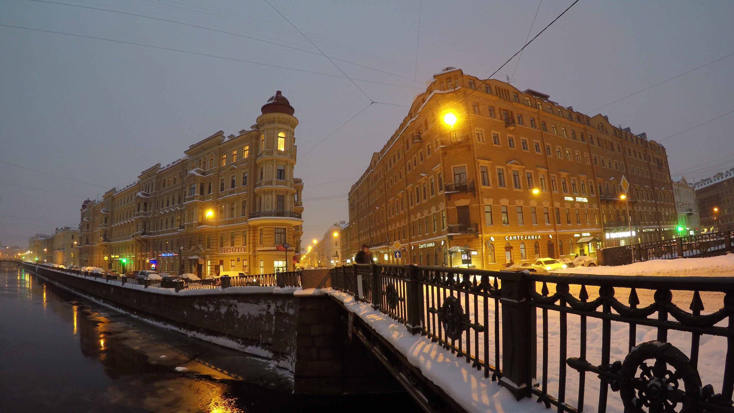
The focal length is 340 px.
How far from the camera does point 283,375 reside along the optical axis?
13.5 metres

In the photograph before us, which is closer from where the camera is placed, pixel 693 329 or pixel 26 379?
pixel 693 329

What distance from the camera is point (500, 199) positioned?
103 feet

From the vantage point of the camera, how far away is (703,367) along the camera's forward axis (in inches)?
139

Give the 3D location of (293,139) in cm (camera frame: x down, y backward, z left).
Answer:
(-724, -3644, 797)

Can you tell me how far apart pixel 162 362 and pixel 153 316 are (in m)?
11.1

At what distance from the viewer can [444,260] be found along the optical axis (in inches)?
1227

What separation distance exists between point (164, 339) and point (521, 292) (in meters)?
23.1

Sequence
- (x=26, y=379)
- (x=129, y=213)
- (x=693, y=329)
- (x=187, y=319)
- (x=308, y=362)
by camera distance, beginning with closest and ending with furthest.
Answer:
(x=693, y=329) < (x=308, y=362) < (x=26, y=379) < (x=187, y=319) < (x=129, y=213)

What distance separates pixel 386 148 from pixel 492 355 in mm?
47209

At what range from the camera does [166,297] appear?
2314cm

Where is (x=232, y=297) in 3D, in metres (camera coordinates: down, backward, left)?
(4.74, -17.52, 7.05)

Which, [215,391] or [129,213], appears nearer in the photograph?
[215,391]

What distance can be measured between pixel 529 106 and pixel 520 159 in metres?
7.00

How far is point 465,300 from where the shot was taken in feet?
11.8

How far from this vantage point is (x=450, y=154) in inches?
1241

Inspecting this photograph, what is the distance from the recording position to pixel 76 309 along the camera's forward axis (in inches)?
1252

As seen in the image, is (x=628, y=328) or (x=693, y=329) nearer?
(x=693, y=329)

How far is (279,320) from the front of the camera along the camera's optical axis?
14.9 m

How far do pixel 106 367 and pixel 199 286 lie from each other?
22.8ft

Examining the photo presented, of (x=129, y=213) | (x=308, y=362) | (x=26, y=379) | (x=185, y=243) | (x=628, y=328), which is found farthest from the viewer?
(x=129, y=213)

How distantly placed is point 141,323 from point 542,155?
40049 millimetres

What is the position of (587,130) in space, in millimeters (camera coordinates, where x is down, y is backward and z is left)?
(-9603, -42469, -27960)
